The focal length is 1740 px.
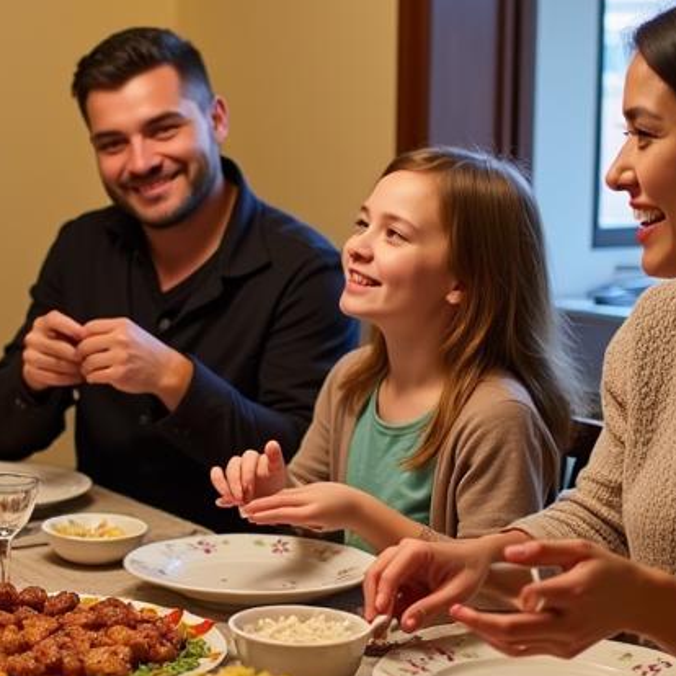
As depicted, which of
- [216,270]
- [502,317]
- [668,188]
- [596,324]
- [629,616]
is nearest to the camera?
[629,616]

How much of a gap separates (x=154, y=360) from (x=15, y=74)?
2320mm

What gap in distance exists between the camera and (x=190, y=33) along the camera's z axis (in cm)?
481

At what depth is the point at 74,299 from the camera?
118 inches

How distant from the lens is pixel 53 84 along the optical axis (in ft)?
15.3

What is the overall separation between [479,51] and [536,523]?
235 centimetres

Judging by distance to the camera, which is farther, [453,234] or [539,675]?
[453,234]

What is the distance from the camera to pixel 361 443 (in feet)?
7.59

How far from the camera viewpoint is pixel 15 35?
4.56 meters

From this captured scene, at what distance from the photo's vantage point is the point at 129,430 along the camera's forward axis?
275cm

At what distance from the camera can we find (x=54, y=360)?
2.51 meters

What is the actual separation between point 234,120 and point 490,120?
84 cm

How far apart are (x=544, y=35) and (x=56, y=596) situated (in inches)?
119

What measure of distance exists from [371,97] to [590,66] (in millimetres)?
697

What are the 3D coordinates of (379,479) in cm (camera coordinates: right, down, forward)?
(5, 18, 225)

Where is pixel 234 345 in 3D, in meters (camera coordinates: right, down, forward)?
(-0.17, 0.01, 2.80)

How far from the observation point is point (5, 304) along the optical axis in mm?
4645

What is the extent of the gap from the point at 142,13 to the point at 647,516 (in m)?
3.30

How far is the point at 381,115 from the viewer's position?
162 inches

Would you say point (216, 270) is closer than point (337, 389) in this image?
No

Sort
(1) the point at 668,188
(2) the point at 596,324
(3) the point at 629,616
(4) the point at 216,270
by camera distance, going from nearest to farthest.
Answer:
(3) the point at 629,616
(1) the point at 668,188
(4) the point at 216,270
(2) the point at 596,324

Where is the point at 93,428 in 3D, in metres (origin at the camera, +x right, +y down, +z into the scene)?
(-0.40, 0.15, 2.81)

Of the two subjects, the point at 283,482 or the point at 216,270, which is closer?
the point at 283,482
